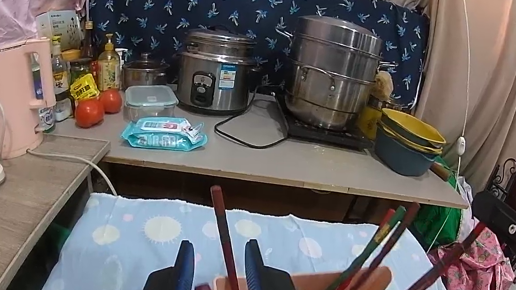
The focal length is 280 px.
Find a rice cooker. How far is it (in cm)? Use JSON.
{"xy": [216, 59], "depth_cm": 76.2}
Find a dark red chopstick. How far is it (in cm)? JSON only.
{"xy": [216, 195], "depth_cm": 19.0}
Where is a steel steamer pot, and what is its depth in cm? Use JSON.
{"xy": [334, 53], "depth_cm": 65.3}
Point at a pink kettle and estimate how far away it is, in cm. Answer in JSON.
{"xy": [2, 71], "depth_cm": 39.3}
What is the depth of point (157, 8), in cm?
93.6
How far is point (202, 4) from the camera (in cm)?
91.4
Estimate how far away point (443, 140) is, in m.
0.634
